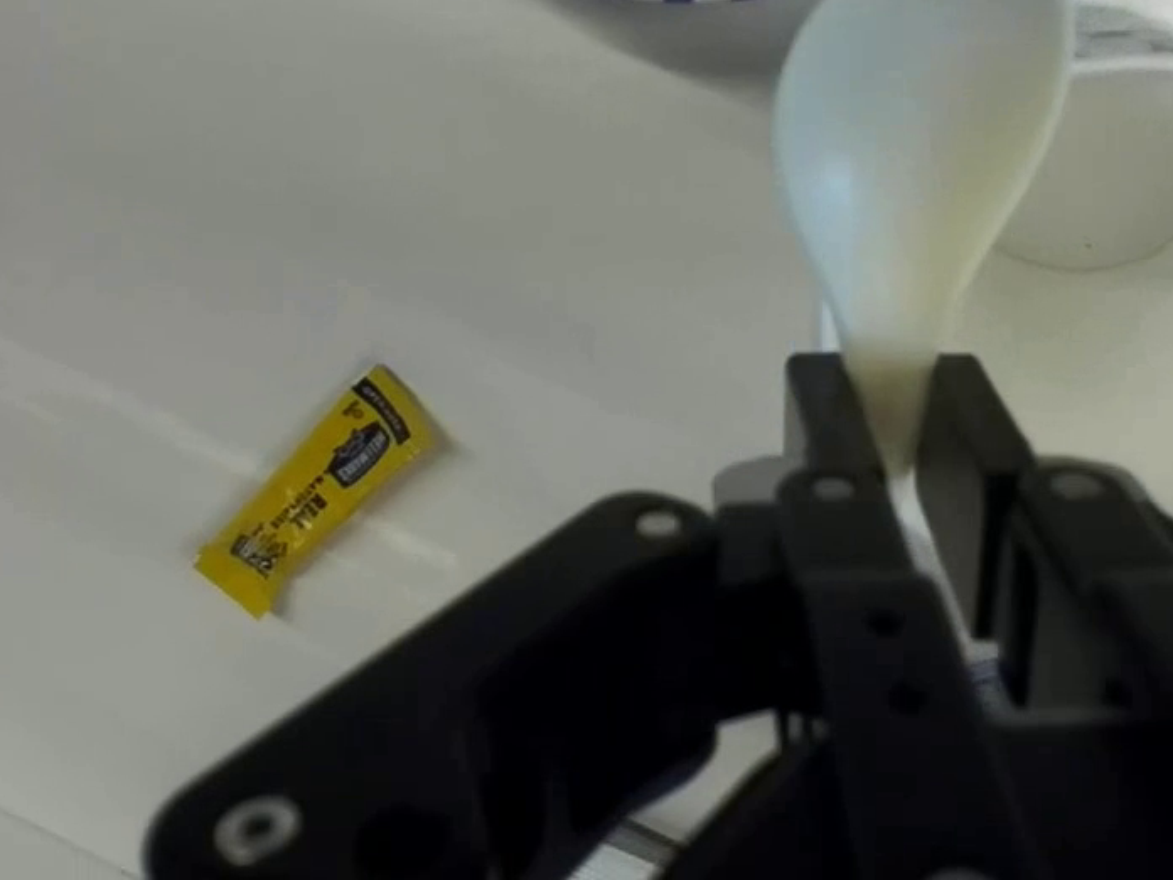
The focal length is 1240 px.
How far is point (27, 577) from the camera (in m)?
0.428
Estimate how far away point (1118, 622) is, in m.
0.099
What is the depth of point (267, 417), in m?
0.373
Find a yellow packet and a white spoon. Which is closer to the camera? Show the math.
Yellow packet: pixel (371, 435), depth ≈ 35.7 cm
White spoon: pixel (926, 73), depth ≈ 14.7 cm
Comparison: 14.7 < 35.7
Closer: white spoon
